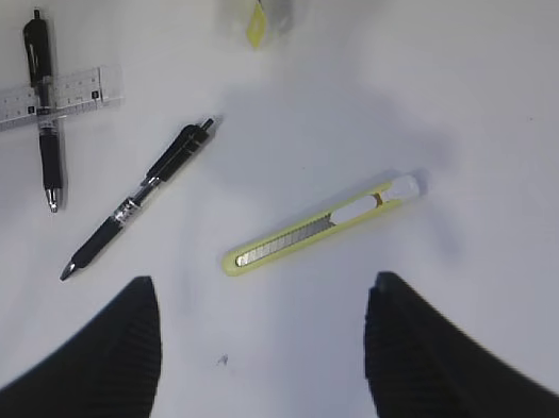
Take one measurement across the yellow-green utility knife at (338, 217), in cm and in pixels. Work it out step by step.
Actual span ≈ 12.6 cm
Endpoints: (224, 269), (416, 183)
Span in the image = √((416 - 224)² + (269 - 183)²) = 210 px
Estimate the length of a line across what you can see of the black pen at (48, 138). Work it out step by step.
Actual span ≈ 13.9 cm
Endpoints: (34, 18), (57, 211)
Span in the image = √((57 - 34)² + (211 - 18)²) = 194 px
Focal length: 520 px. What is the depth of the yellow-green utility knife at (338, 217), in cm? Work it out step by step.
Depth = focal length × actual span / span in the image = 520 × 12.6 / 210 = 31.2 cm
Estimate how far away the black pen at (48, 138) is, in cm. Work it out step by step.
Depth = focal length × actual span / span in the image = 520 × 13.9 / 194 = 37.3 cm
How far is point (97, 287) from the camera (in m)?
0.352
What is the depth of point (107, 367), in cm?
8.4
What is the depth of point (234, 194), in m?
0.334
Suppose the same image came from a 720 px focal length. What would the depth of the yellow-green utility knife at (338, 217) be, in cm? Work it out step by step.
Depth = focal length × actual span / span in the image = 720 × 12.6 / 210 = 43.2 cm
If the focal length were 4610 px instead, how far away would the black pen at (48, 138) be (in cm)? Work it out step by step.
Depth = focal length × actual span / span in the image = 4610 × 13.9 / 194 = 330.3 cm
